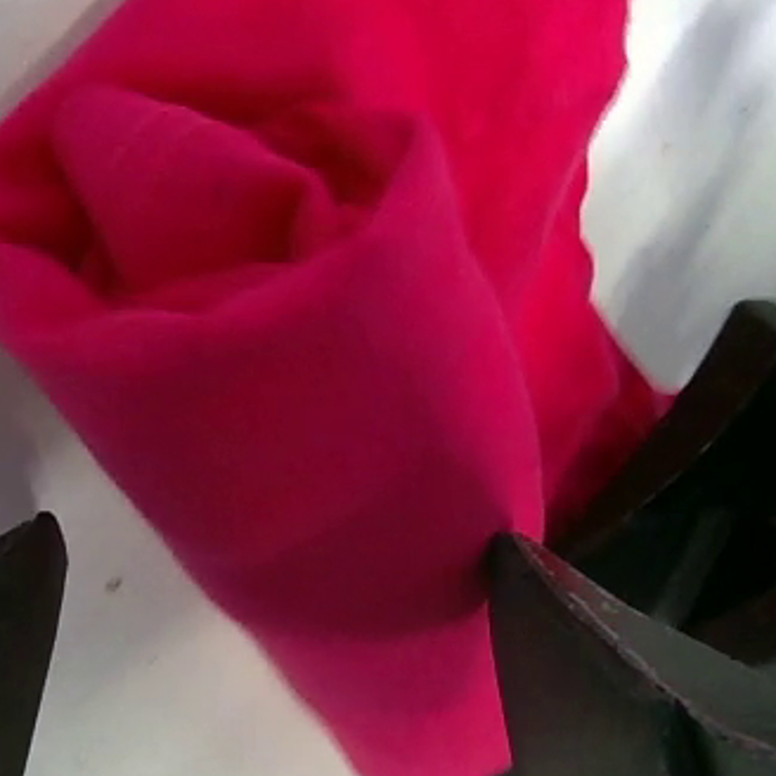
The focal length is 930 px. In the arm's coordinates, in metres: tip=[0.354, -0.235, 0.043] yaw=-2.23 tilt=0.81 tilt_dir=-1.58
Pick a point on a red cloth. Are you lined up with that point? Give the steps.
Red cloth: pixel (270, 237)
Going straight down, the gripper lands at: (274, 548)
Gap right in the picture ≈ -0.007 m
Gap up in the picture ≈ 0.053 m
Picture right, in the arm's axes = (cos(yaw), sin(yaw)) = (cos(-2.23), sin(-2.23)) = (-0.612, -0.790)
Picture up, in the arm's axes = (-sin(yaw), cos(yaw)) = (0.790, -0.612)
Move = gap right × picture right + gap up × picture up = -0.007 × (-0.612, -0.790) + 0.053 × (0.790, -0.612) = (0.046, -0.027) m
Target = tip + move = (0.354, -0.235) + (0.046, -0.027) = (0.400, -0.262) m
Length of the move = √(0.046² + (-0.027)²) = 0.053 m
Lined up (within 0.02 m)? 0.053 ≥ 0.02, so no
